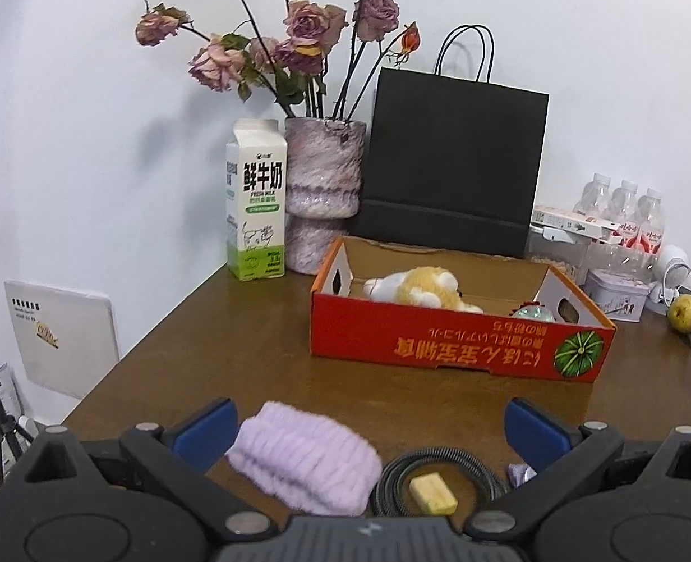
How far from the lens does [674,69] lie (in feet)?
1.743

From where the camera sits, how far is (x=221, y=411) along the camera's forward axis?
0.124 metres

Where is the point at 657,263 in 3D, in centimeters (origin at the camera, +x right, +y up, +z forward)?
(57.8, 3.9, 62.2)

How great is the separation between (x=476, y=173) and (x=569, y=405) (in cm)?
34.6

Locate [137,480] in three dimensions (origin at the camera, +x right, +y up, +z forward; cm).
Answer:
(-5.0, -4.6, 8.1)

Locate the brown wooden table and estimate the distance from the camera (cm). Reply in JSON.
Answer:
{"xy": [273, 350], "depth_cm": 43.0}

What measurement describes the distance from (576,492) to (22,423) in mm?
1292

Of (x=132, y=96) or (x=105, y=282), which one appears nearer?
(x=132, y=96)

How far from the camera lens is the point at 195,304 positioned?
517mm

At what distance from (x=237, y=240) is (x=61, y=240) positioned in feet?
1.853

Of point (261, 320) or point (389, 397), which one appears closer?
point (389, 397)

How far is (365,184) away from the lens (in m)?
0.594

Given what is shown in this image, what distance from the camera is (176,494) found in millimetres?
66

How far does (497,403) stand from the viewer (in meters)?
0.362

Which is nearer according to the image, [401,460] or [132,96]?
[401,460]

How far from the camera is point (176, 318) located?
47.5cm

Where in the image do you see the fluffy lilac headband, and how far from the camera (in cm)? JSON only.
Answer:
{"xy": [303, 457], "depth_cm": 22.5}

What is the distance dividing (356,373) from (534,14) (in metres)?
0.648

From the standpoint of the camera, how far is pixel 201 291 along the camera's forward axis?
55.8 centimetres
